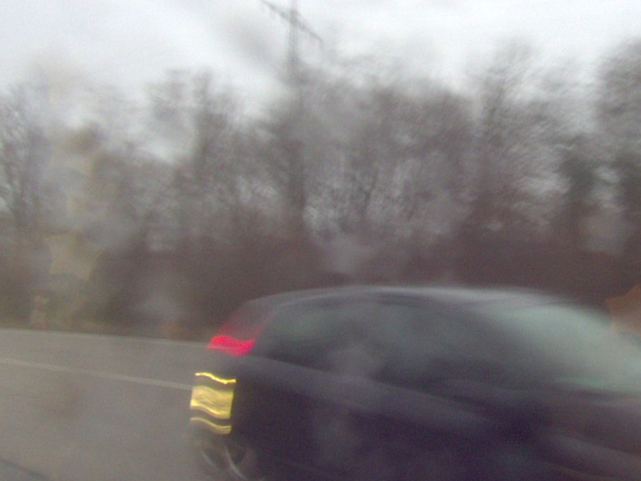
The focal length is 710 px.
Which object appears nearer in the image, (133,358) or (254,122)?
(254,122)

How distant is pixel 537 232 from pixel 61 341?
1334 centimetres

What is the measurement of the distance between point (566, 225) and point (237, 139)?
2138cm

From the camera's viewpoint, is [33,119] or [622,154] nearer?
[622,154]

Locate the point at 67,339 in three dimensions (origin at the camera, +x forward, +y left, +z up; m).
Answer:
(20.00, 6.78, -2.65)

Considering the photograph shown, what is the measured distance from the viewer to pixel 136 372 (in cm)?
1212

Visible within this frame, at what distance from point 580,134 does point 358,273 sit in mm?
11703

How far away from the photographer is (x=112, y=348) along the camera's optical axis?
666 inches

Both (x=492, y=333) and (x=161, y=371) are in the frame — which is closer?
(x=492, y=333)

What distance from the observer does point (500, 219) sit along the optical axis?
1959 centimetres

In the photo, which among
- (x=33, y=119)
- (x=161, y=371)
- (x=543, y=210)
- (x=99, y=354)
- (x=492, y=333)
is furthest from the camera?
(x=33, y=119)

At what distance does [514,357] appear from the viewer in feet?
14.6

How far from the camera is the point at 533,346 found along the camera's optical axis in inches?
172

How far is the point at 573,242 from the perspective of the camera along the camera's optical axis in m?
19.4

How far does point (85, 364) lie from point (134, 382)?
3.22 m

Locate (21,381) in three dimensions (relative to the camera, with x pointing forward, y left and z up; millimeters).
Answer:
(11425, 4558, -2134)

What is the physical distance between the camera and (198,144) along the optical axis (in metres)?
33.1

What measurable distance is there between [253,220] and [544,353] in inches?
1097

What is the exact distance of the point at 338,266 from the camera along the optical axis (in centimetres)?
2291

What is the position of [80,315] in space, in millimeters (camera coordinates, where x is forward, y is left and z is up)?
(30085, 9649, -3018)

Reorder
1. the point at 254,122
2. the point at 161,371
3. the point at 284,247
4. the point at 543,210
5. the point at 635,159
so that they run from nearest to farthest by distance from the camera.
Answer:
1. the point at 254,122
2. the point at 161,371
3. the point at 543,210
4. the point at 284,247
5. the point at 635,159

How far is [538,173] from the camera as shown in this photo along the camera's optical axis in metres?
21.4

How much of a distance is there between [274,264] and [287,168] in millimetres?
12631
